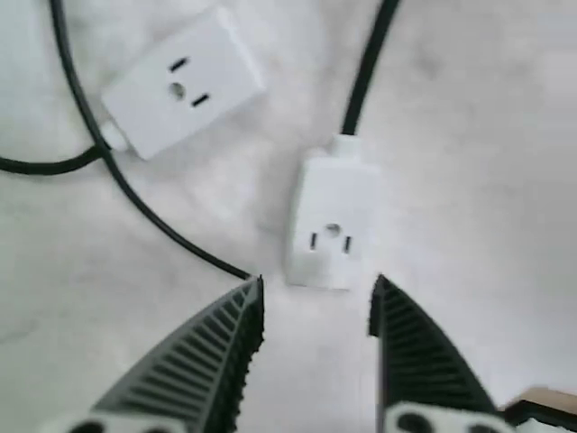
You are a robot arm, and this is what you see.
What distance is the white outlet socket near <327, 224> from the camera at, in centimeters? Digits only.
14.7
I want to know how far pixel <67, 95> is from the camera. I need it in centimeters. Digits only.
13.3
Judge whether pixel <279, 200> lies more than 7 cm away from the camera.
Yes.
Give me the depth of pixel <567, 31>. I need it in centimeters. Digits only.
12.0
